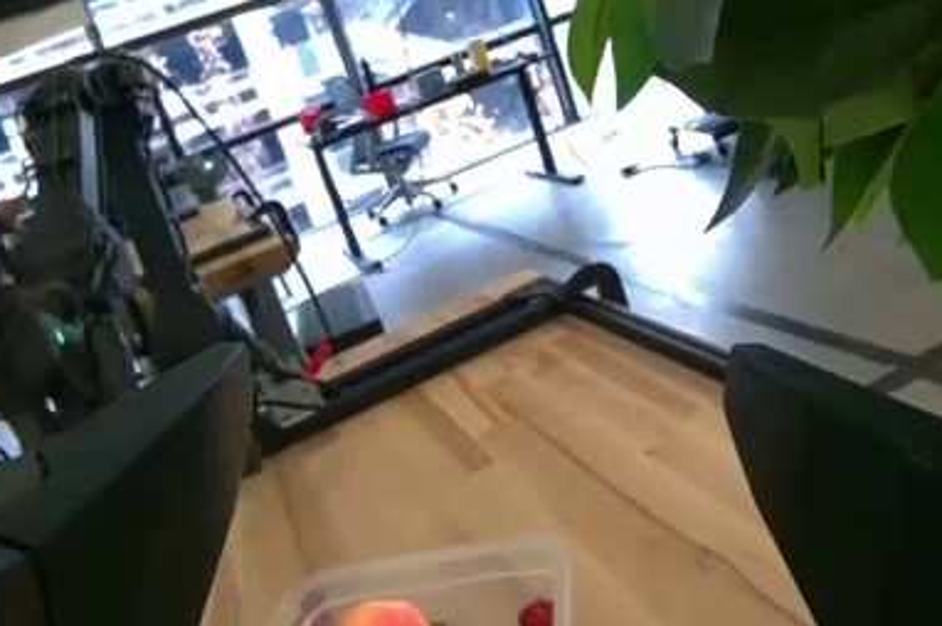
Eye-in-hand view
The TCP reaches the strawberry at x=533, y=617 after a tool-frame translation of 4.0 centimeters to the right, 28.9 centimeters down and 24.3 centimeters forward.
